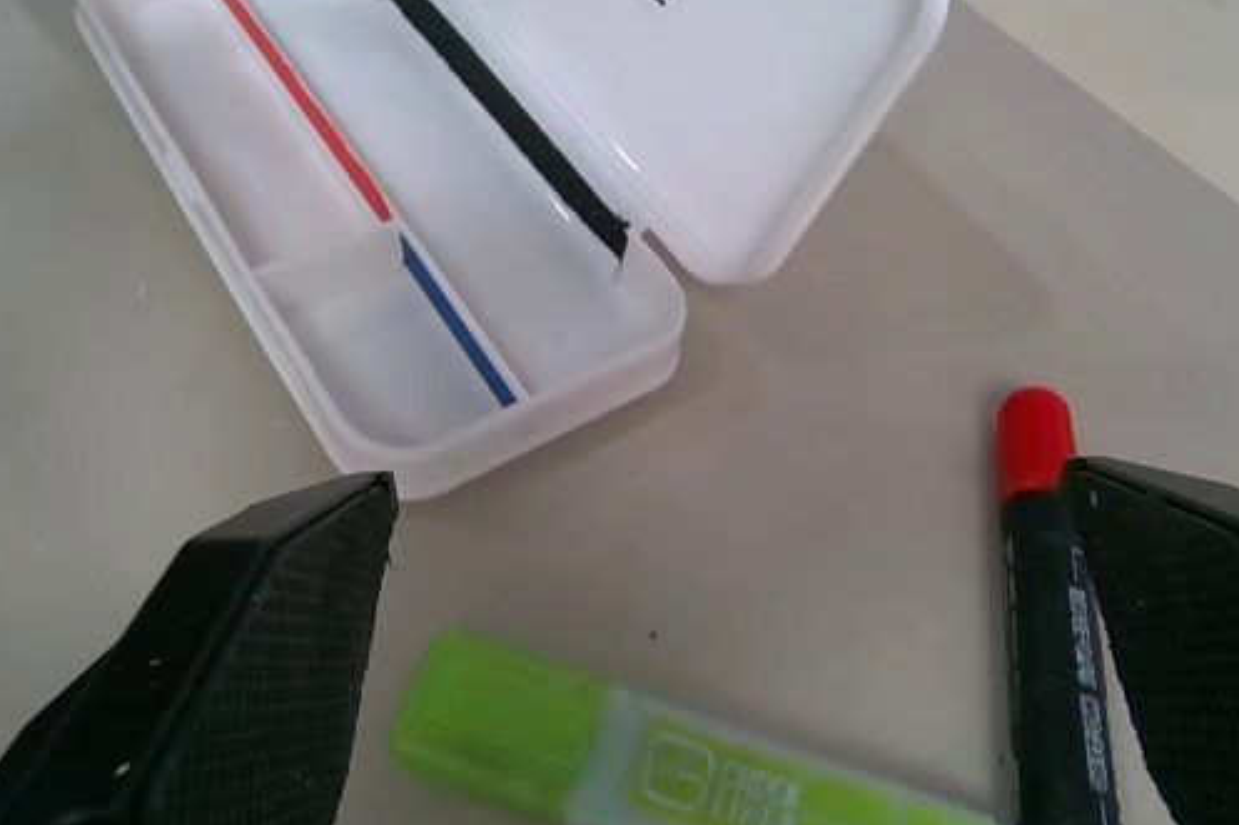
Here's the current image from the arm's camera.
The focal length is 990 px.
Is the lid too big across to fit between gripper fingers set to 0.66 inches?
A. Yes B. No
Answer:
A. Yes
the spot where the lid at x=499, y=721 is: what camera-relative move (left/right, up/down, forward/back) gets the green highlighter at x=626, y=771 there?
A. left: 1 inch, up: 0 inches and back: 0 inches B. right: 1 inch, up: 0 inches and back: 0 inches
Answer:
A. left: 1 inch, up: 0 inches and back: 0 inches
